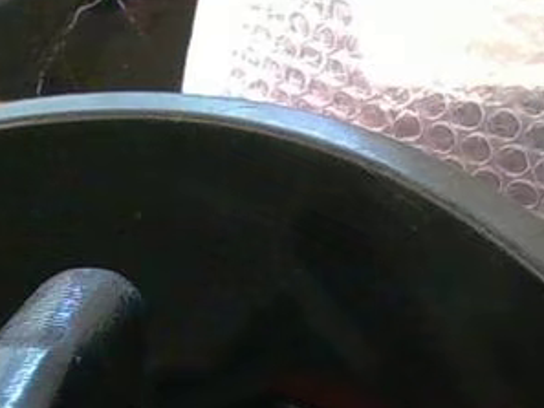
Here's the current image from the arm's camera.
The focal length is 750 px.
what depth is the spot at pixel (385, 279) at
Close to 16.4 centimetres.

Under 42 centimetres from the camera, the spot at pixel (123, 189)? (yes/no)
yes

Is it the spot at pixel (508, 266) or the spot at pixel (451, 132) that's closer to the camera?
The spot at pixel (508, 266), by the look of it.

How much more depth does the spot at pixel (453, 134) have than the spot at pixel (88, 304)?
Looks like 9.4 centimetres.

